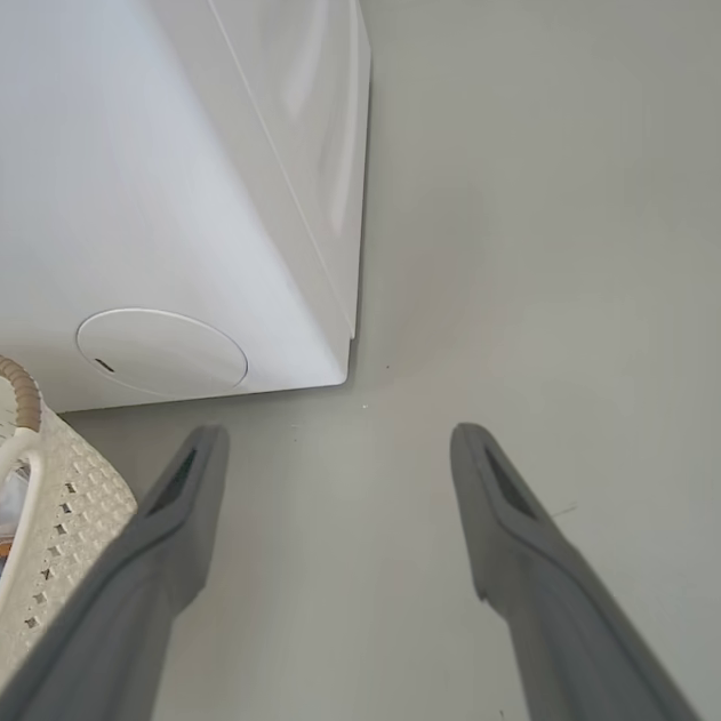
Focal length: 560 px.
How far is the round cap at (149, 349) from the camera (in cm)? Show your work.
True size ~ 11.0 cm
Edge pixels: (79, 326), (243, 381)
Size in the image = sqrt((243 - 79)**2 + (381 - 326)**2) = 173 px
Distance = focal length * true size / size in the image = 560 * 11.0 / 173 = 35.6 cm
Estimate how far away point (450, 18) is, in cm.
59.1
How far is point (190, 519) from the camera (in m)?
0.080
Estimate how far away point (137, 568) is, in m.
0.070
